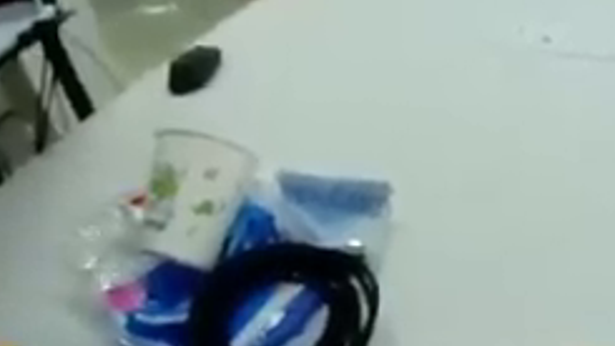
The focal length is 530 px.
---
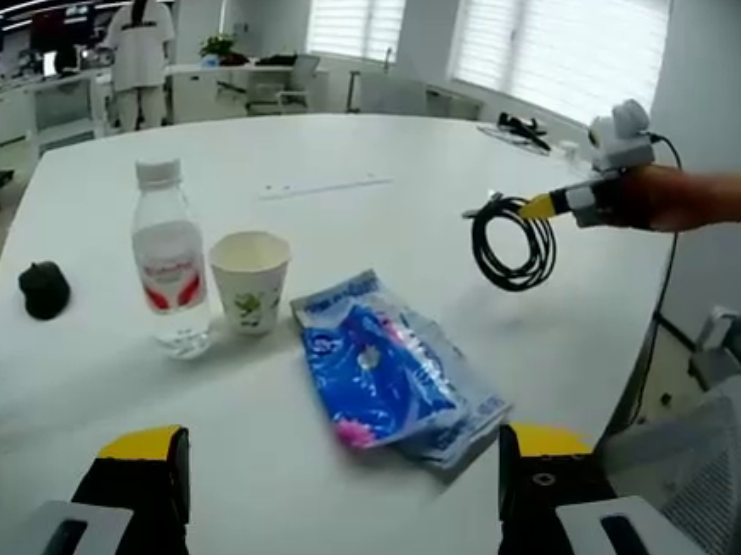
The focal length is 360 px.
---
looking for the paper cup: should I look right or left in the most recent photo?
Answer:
Left
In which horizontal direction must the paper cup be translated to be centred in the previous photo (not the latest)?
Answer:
Right
